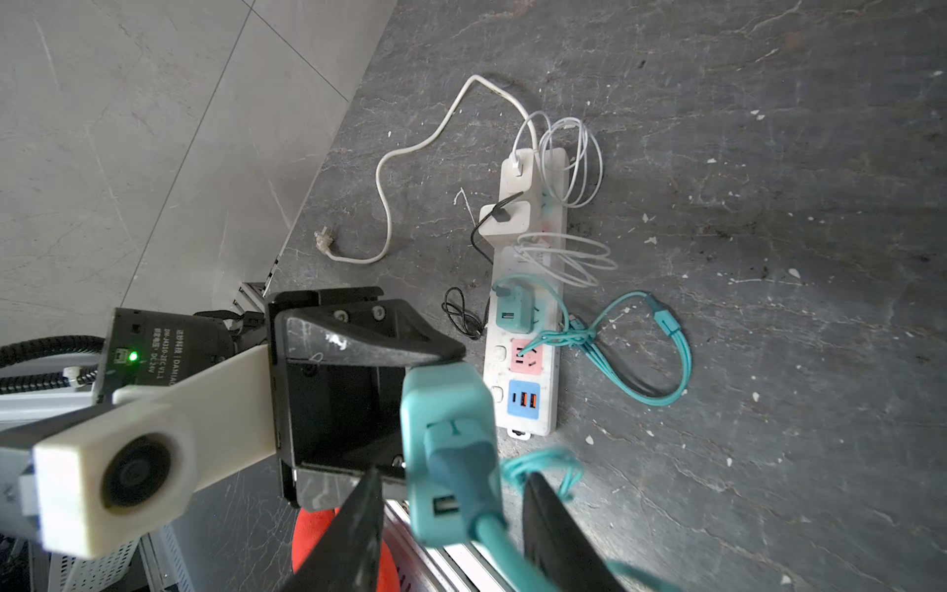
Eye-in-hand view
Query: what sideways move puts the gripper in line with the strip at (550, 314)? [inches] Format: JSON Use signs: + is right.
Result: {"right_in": 4}
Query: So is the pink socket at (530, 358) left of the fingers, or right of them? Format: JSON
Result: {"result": "right"}
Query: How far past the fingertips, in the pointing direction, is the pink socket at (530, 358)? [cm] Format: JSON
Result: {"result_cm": 22}
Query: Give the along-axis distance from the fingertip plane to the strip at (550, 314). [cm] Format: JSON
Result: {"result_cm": 24}
